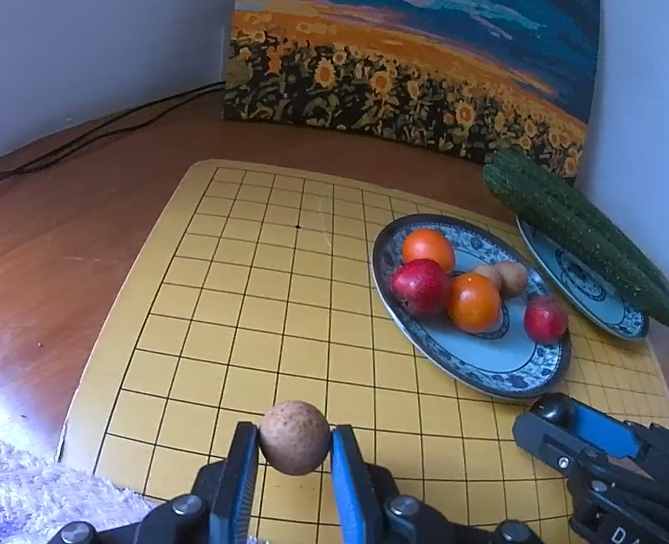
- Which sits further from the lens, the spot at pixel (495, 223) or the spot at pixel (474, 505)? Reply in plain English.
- Between the spot at pixel (474, 505) and the spot at pixel (495, 223), the one lying at greater depth is the spot at pixel (495, 223).
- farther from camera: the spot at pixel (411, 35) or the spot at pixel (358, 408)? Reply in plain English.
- Between the spot at pixel (411, 35) and the spot at pixel (358, 408), the greater distance from the camera belongs to the spot at pixel (411, 35).
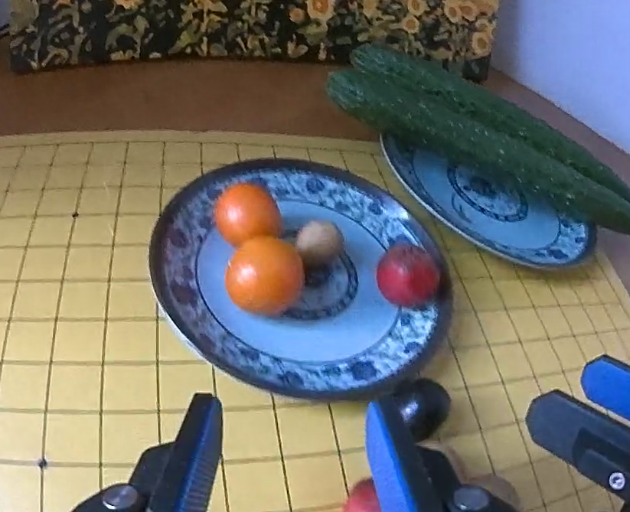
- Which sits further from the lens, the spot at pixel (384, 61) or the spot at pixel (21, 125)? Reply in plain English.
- Between the spot at pixel (21, 125) and the spot at pixel (384, 61), the one lying at greater depth is the spot at pixel (384, 61).
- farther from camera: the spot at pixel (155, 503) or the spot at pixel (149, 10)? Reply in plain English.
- Between the spot at pixel (155, 503) and the spot at pixel (149, 10), the greater distance from the camera belongs to the spot at pixel (149, 10).
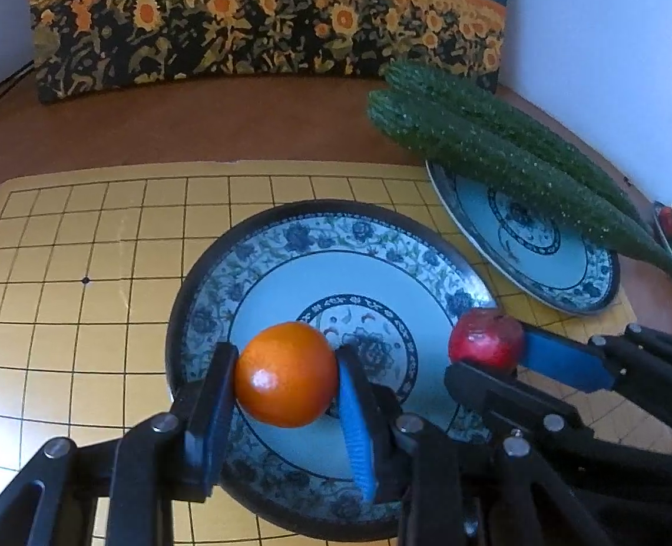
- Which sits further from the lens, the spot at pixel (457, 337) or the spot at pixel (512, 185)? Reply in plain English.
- Between the spot at pixel (512, 185) and the spot at pixel (457, 337), the one lying at greater depth is the spot at pixel (512, 185).
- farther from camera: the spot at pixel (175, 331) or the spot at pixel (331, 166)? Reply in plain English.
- Between the spot at pixel (175, 331) and the spot at pixel (331, 166), the greater distance from the camera belongs to the spot at pixel (331, 166).
